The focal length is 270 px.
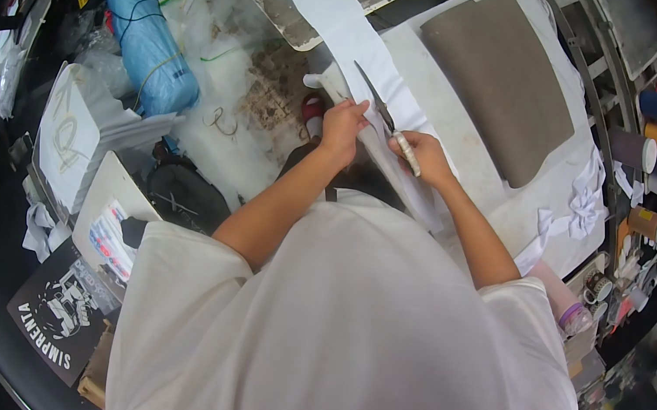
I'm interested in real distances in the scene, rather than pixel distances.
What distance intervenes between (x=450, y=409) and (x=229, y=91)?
1.42m

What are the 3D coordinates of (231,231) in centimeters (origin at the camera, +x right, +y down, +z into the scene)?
(-12.9, 3.5, 34.1)

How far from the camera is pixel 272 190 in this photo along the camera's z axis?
38.1cm

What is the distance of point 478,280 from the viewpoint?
383mm

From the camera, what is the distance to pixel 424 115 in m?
0.47

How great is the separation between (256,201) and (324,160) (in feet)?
0.40

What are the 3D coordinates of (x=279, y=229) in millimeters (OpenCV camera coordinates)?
(-68, 34, 371)

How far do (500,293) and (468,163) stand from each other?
0.976 ft

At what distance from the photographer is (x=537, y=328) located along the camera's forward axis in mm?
246

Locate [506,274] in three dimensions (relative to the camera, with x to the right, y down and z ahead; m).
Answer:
(0.286, 0.111, 0.358)

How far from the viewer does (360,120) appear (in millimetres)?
491

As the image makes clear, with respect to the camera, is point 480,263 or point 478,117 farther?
point 478,117

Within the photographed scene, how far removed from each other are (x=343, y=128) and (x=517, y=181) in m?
0.39

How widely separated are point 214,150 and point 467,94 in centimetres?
121.9

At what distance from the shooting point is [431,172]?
16.55 inches

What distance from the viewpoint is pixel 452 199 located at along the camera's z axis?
40.9 cm

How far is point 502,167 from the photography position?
1.585ft

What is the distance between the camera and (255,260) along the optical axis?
34.5cm

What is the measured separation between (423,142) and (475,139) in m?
0.15
